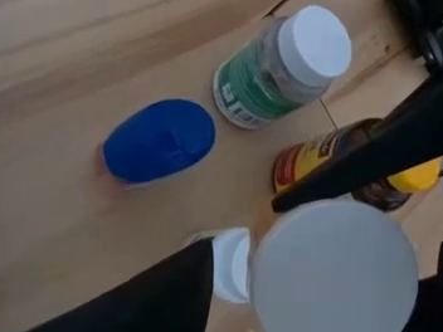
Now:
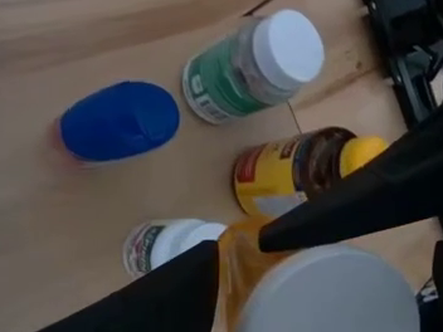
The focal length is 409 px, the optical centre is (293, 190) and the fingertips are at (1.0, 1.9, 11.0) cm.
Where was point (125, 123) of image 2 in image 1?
[162, 141]
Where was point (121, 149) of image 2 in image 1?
[162, 167]
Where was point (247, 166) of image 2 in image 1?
[286, 168]
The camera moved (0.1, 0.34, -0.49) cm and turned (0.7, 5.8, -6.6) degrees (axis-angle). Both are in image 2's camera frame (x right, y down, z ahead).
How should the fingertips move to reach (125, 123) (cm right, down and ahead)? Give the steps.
In image 1: (162, 141)
Lens distortion: small
Without the rotation = (162, 141) rotated by (-0.7, -5.8, 6.6) degrees = (122, 127)
Disparity in y = 127 - 123 = 4 px, too small to triangulate
Depth by eye: about 21.5 cm
Right of the camera = (x - centre x) * depth / focal length = (125 - 293) * 21.5 / 409 = -8.8 cm
Down from the camera = (y - centre y) * depth / focal length = (123 - 190) * 21.5 / 409 = -3.5 cm
From the fingertips = (right, down, depth) - fingertips = (-8.8, -3.5, 21.5) - (1.0, 1.9, 11.0) = (-9.8, -5.4, 10.5) cm
Between the fingers? no
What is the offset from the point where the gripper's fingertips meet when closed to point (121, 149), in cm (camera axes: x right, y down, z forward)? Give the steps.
In image 1: (162, 167)
Lens distortion: small
Without the rotation = (162, 167) rotated by (-0.7, -5.8, 6.6) degrees = (118, 153)
Disparity in y = 153 - 149 = 4 px, too small to triangulate
Depth by eye: about 22.0 cm
Right of the camera = (x - centre x) * depth / focal length = (121 - 293) * 22.0 / 409 = -9.3 cm
Down from the camera = (y - centre y) * depth / focal length = (149 - 190) * 22.0 / 409 = -2.2 cm
From the fingertips = (right, down, depth) - fingertips = (-9.3, -2.2, 22.0) - (1.0, 1.9, 11.0) = (-10.3, -4.1, 11.0) cm
Between the fingers? no
